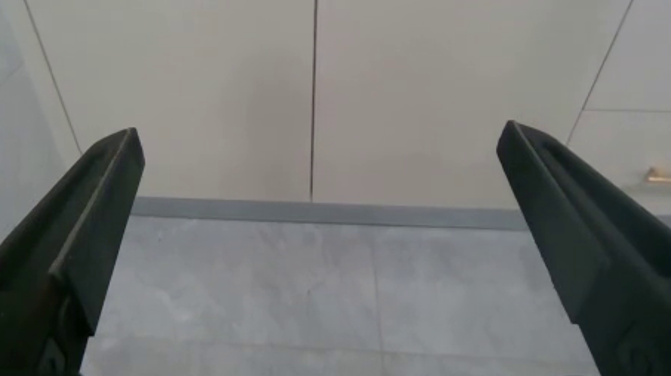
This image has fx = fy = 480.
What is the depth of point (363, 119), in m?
0.776
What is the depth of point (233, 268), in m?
0.948
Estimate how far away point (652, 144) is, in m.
0.768
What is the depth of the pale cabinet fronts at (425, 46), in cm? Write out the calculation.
Physical span ≈ 40.8 cm
Endpoints: (317, 45), (605, 50)
Span in pixels = √((605 − 317)² + (50 − 45)²) = 288 px
Depth = focal length × physical span ÷ span in pixels = 480 × 40.8 ÷ 288 = 68.0 cm
